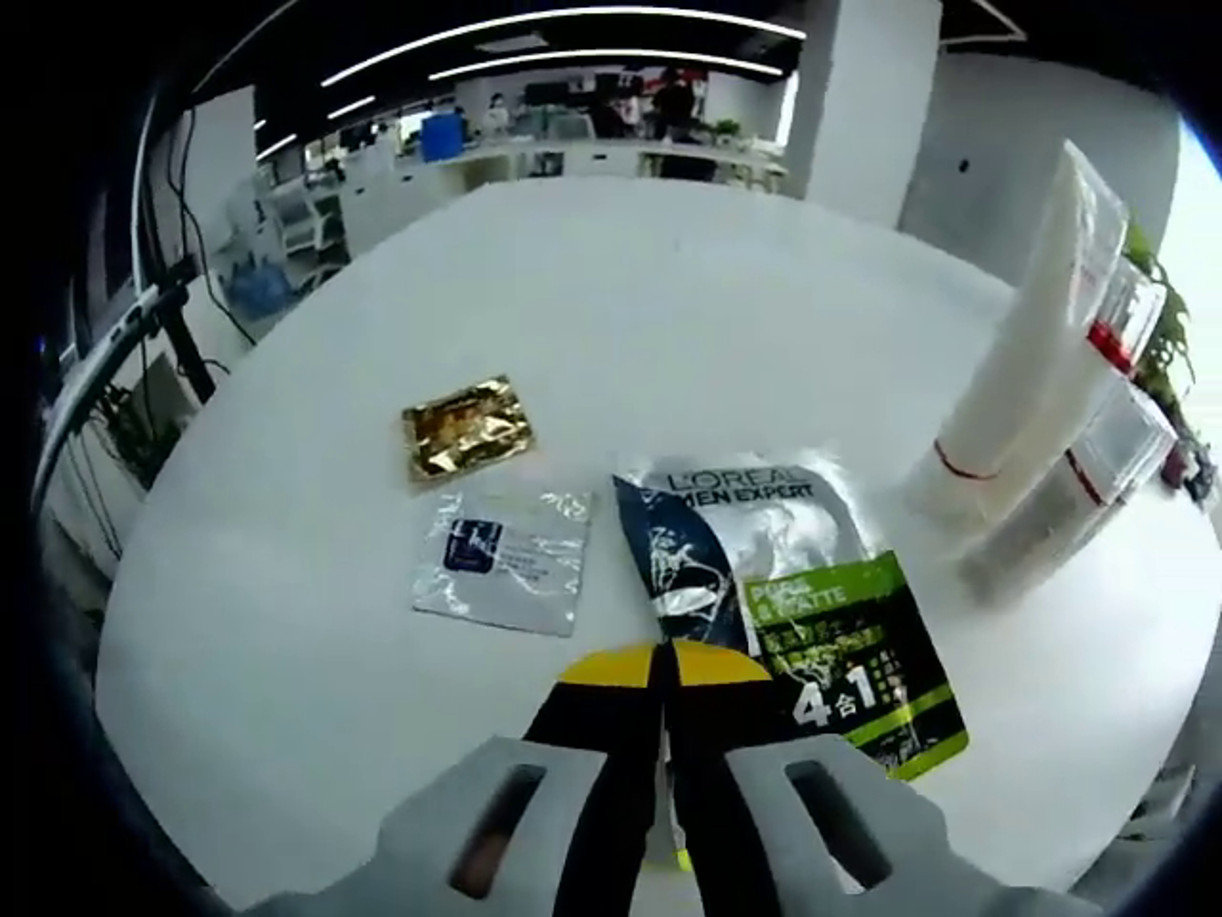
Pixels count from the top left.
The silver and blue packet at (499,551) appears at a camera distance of 14.8 centimetres.
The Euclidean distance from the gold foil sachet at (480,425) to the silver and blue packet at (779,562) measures 15.5 centimetres.
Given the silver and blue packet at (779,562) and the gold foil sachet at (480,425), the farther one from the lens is the gold foil sachet.
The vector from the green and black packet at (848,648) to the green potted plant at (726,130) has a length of 567.4 centimetres.
